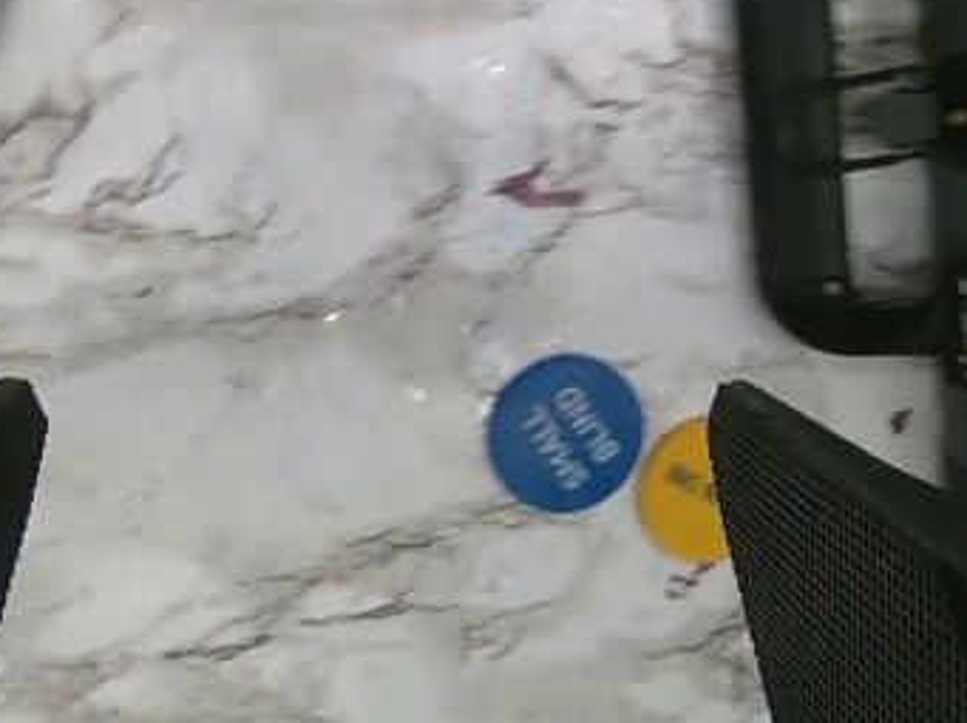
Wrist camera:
The blue disc is approximately 4.9 cm in width.
From where the picture was taken, the case handle is about 31.4 cm away.
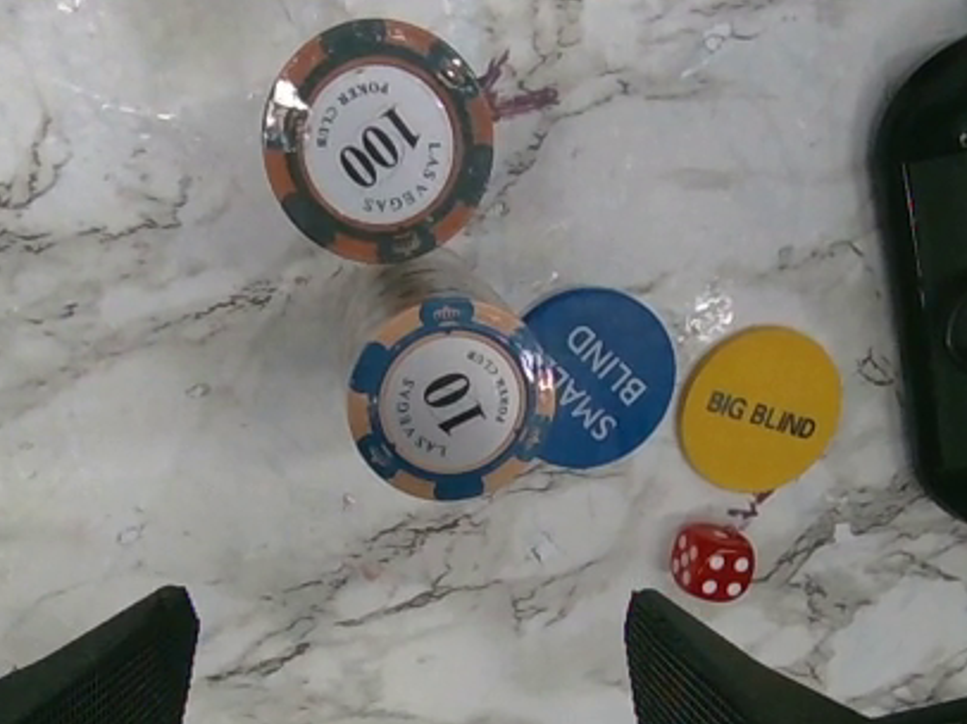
The red die is approximately 2.4 cm in width.
From where the picture was taken, the red die is about 26.0 cm away.
